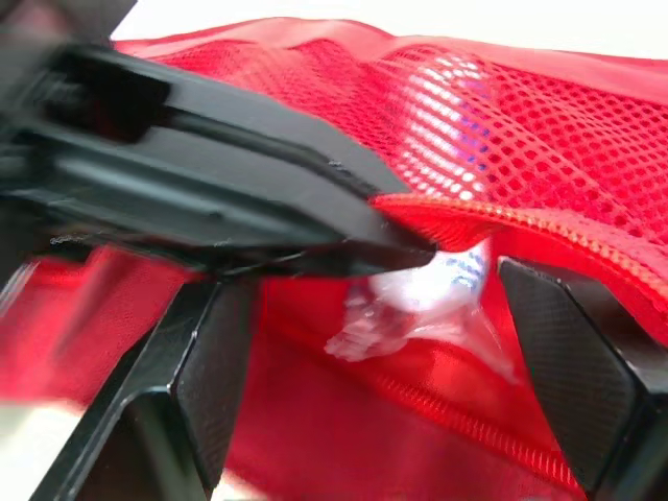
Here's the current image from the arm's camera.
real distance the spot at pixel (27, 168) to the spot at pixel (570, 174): 0.125 metres
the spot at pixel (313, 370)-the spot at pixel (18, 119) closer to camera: the spot at pixel (18, 119)
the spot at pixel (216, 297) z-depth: 0.070 metres
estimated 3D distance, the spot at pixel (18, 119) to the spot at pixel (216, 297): 0.044 metres
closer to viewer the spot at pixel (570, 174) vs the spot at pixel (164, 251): the spot at pixel (164, 251)
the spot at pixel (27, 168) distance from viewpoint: 0.067 metres
